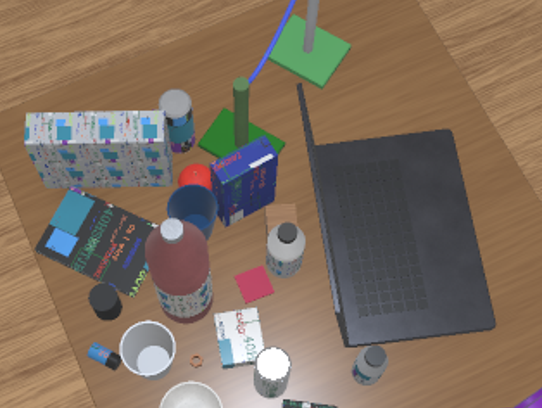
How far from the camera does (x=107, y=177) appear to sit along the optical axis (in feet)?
4.858

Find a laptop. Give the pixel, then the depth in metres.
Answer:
(397, 237), 1.484 metres

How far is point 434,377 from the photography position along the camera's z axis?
4.624 feet

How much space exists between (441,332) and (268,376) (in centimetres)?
31.6

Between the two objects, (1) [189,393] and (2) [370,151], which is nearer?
(1) [189,393]

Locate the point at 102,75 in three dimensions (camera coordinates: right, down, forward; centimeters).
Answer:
(-30.1, -23.0, 160.3)

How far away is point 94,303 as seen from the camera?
1378mm

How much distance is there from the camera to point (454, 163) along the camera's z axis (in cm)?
154.0

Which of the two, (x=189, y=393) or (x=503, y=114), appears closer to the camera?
(x=189, y=393)

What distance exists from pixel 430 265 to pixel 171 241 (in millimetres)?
497

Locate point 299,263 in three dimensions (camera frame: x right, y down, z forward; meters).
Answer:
(0.045, 0.095, 1.432)

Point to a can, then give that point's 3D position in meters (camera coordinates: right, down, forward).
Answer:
[271, 372], at (0.002, 0.240, 1.270)

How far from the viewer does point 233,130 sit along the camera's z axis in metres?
1.550

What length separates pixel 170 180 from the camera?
4.926 feet

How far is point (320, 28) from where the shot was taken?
1632 mm

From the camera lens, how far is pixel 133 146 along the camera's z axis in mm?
1379

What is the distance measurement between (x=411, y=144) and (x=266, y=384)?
0.508 metres

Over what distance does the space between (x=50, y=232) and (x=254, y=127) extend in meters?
0.391
